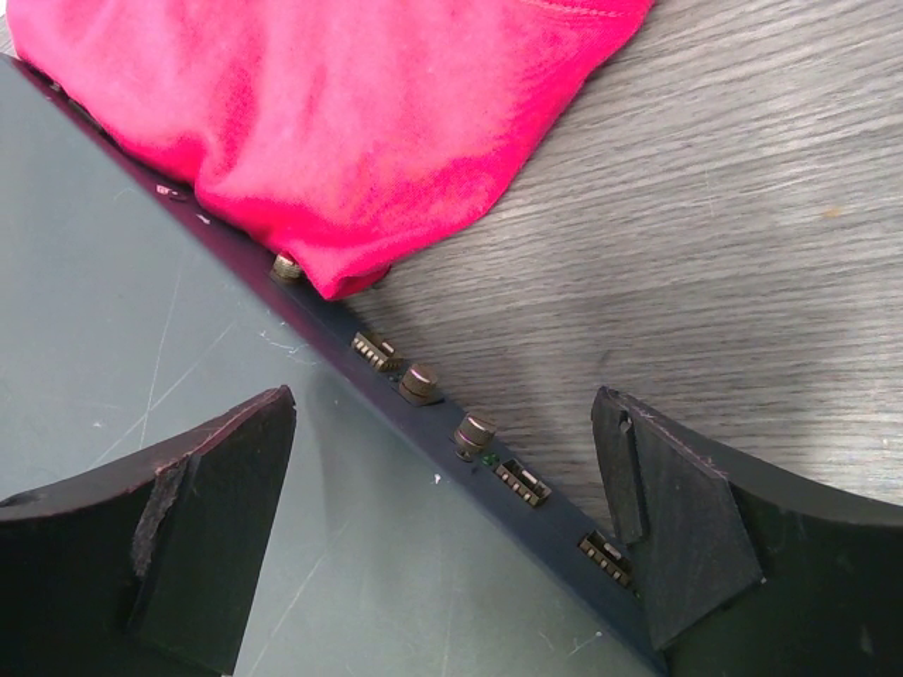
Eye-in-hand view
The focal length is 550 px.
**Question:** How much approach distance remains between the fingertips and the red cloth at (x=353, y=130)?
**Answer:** Approximately 9.0 centimetres

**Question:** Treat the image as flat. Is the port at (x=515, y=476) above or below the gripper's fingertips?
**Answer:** Below

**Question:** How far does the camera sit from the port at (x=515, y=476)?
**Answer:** Approximately 16.1 centimetres

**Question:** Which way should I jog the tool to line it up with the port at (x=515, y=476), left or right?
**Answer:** Right

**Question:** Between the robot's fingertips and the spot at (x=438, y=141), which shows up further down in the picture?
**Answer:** The robot's fingertips

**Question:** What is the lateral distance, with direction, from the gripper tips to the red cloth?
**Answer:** 3.1 centimetres left

